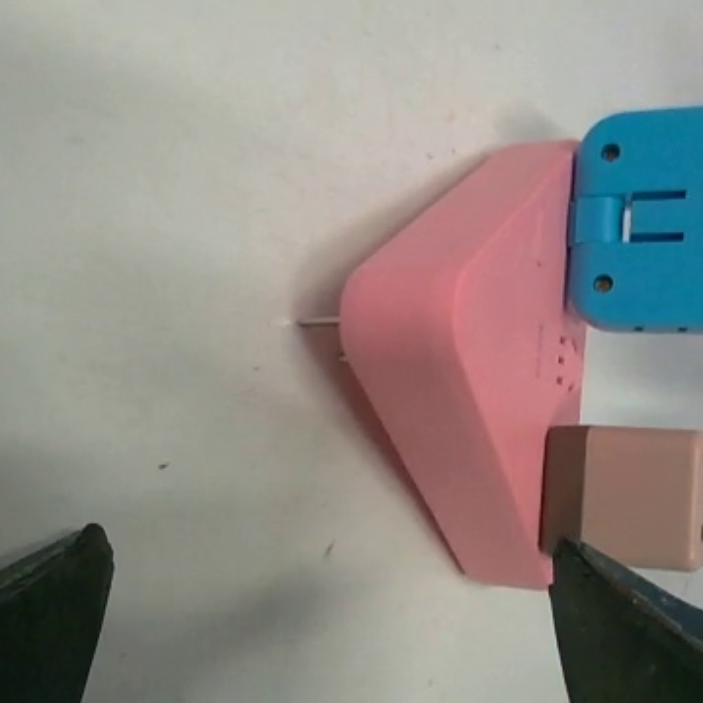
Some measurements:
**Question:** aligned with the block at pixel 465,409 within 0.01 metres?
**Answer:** no

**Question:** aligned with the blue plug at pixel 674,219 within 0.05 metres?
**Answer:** no

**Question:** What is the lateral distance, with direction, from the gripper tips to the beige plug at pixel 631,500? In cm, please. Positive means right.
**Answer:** 8.4

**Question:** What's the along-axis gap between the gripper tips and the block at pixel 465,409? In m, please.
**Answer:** 0.051

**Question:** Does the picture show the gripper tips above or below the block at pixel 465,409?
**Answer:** below

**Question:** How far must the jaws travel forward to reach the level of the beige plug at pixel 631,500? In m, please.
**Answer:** 0.051

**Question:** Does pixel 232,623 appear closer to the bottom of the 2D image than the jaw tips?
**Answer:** yes

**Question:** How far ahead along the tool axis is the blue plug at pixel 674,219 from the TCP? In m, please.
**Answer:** 0.119

